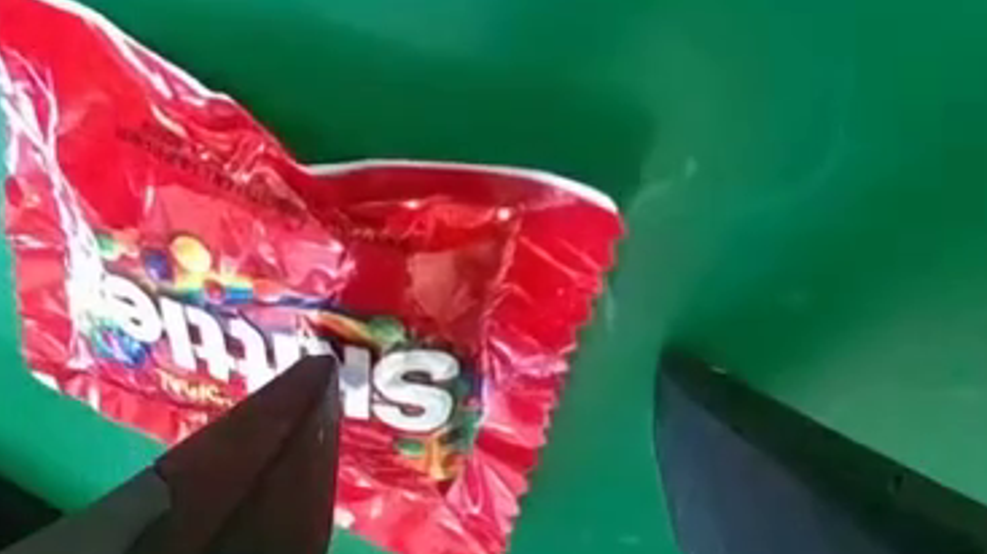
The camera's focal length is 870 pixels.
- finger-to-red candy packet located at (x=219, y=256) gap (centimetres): 4.0
